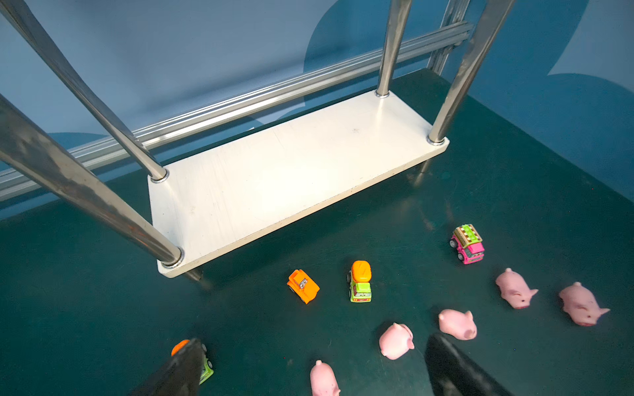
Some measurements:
If this photo were flipped top to bottom, would the mixer at pixel (x=360, y=283) appear to the left or right of the pink truck at pixel (x=468, y=244)? left
To switch this shot from landscape to portrait, suppose you rotate it a quarter turn to the left, counterclockwise. Would the mixer at pixel (x=360, y=283) then sit below or above the pink truck at pixel (x=468, y=244)? below
